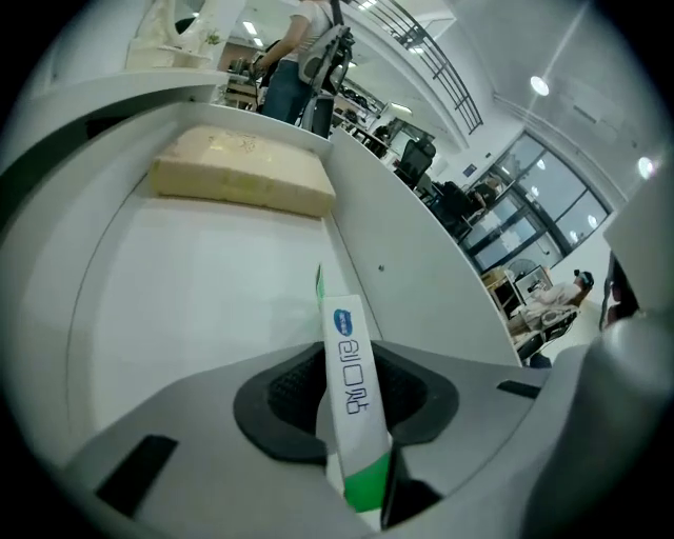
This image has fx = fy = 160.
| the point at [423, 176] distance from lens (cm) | 205 |
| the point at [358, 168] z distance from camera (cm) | 21 |
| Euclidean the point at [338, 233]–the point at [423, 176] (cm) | 259 |
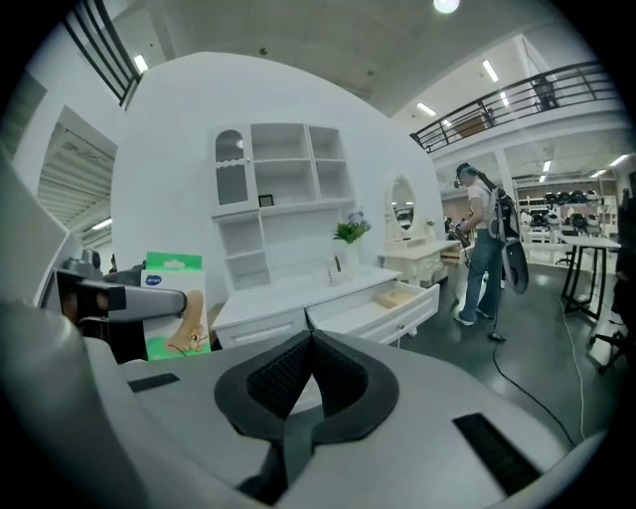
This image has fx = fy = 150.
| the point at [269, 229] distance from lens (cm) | 115 |
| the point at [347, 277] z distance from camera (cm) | 85 |
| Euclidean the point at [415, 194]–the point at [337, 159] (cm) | 126 |
